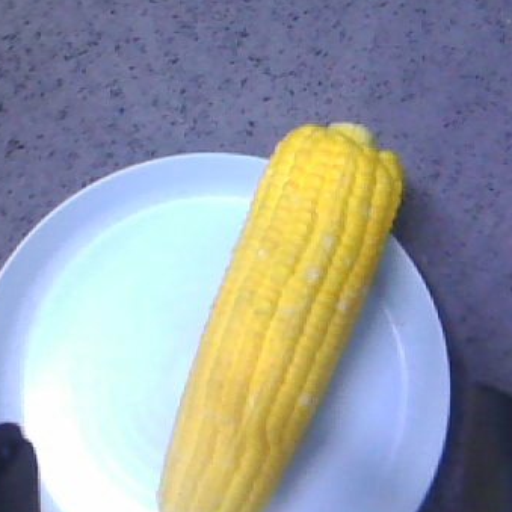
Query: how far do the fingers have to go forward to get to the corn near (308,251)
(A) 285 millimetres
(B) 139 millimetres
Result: (B) 139 millimetres
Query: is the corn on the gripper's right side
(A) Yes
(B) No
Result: (A) Yes
